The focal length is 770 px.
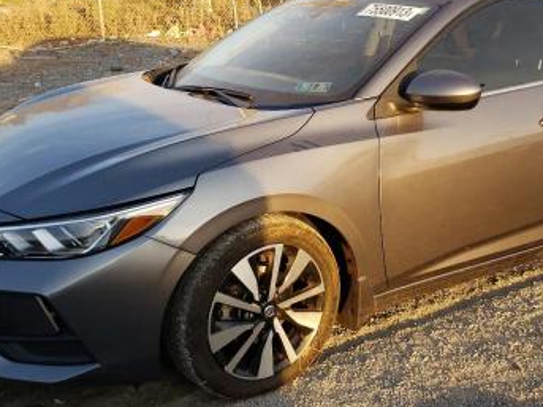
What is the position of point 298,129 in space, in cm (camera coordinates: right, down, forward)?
(11, -29, 306)

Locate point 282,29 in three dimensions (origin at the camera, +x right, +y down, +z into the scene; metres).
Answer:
(0.06, -0.91, 4.06)

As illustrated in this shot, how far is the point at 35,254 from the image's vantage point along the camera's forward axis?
2690 mm

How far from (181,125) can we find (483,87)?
1376 millimetres

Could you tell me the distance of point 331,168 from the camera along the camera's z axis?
3.02 meters

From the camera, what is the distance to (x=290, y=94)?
11.0 ft

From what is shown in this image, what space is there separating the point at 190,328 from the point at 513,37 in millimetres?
2054

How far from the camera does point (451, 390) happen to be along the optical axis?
120 inches

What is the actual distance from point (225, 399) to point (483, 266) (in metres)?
1.34

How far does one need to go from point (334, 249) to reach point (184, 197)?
74cm

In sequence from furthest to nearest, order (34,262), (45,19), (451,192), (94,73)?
(45,19)
(94,73)
(451,192)
(34,262)

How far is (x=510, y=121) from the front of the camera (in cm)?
343

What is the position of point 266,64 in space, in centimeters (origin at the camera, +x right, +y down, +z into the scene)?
(-2, -68, 376)

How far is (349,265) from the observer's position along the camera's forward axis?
3177 mm

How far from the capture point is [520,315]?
12.0 feet

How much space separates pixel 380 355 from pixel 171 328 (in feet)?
3.31

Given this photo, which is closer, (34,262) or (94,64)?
(34,262)

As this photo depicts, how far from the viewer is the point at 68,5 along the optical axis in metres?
15.3

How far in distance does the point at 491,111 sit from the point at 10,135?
2118 mm

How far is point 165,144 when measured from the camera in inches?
117

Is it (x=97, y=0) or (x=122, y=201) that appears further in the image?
(x=97, y=0)

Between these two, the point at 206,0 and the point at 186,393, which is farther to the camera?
the point at 206,0

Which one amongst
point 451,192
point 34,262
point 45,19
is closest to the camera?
point 34,262
